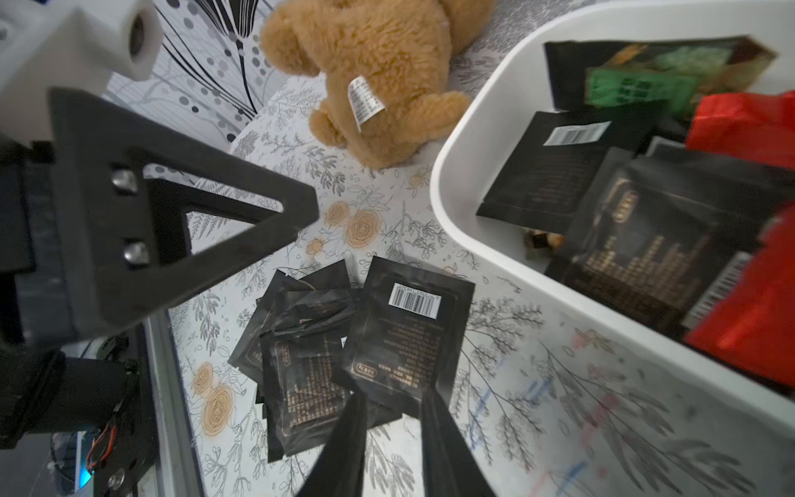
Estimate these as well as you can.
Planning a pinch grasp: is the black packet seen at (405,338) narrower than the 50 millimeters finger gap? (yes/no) No
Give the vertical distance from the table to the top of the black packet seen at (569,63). Its top is 74 millimeters up.
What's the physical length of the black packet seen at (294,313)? I'd guess 70 millimeters.
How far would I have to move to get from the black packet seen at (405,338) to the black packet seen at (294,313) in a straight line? My estimate is 90 millimeters.
